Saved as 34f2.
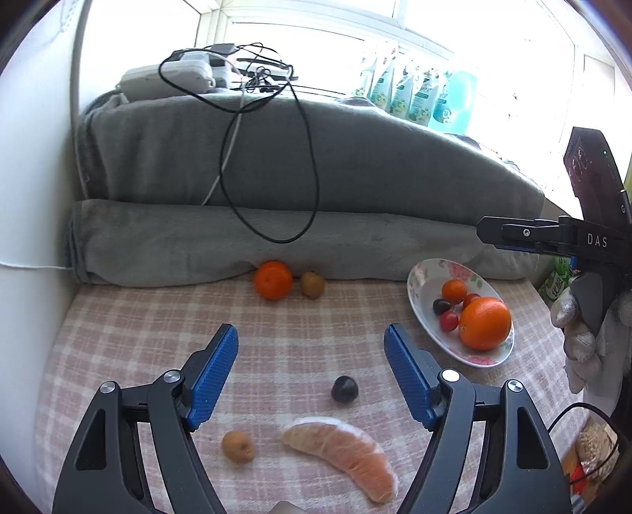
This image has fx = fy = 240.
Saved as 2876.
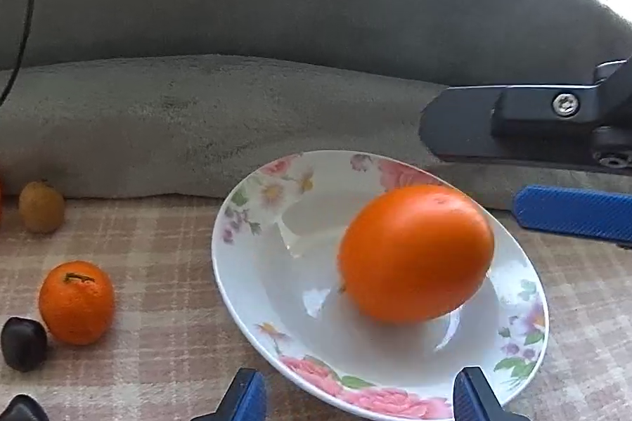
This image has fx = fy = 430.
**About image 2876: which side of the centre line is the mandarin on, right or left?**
Left.

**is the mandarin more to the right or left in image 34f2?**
Right.

